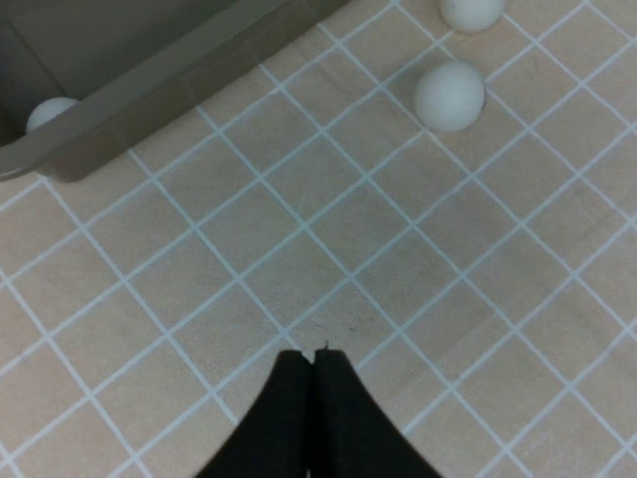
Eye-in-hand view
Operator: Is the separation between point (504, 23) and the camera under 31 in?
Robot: yep
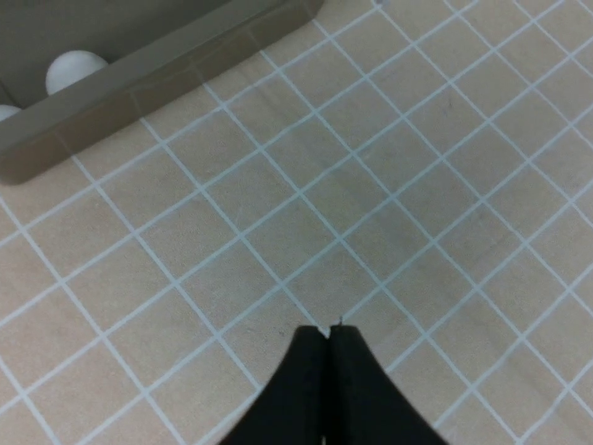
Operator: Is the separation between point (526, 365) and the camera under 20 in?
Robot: yep
